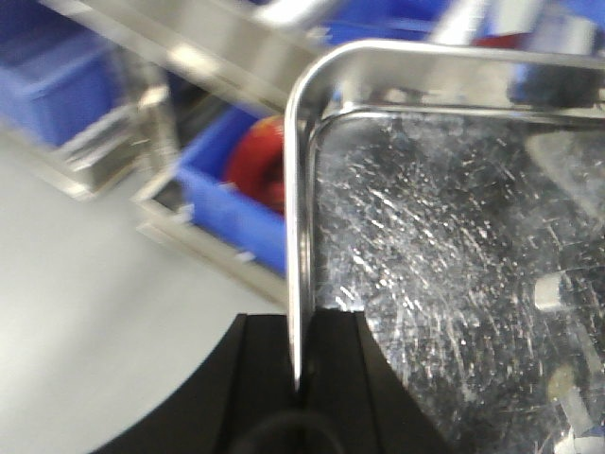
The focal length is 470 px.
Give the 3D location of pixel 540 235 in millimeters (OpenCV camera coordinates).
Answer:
(82, 10, 154)

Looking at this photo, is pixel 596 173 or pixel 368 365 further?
pixel 596 173

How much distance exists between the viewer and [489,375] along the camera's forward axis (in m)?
0.143

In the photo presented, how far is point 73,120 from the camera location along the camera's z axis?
1.063m

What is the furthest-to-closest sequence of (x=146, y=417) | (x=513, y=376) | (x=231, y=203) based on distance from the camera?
(x=231, y=203) → (x=513, y=376) → (x=146, y=417)

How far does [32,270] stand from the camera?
3.325 feet

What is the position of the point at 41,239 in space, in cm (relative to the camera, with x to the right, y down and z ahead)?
(-53.2, 7.2, 101.7)

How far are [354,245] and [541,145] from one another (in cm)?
7.2

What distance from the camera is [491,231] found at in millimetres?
152

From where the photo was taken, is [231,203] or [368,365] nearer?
[368,365]

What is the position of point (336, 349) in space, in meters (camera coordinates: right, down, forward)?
(0.009, 0.029, 0.094)

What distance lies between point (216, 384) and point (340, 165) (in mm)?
86

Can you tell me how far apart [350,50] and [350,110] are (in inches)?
1.55

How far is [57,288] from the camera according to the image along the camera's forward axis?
1003 mm

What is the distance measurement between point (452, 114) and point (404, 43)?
0.052m

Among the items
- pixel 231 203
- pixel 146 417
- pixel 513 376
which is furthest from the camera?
pixel 231 203

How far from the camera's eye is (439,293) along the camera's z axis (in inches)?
5.72

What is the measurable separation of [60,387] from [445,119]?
1.056 metres

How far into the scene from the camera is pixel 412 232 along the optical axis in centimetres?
14.8

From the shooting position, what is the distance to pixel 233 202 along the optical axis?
918mm

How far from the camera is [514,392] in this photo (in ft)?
0.472

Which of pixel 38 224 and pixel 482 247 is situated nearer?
pixel 482 247

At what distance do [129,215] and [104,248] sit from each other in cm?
8.9
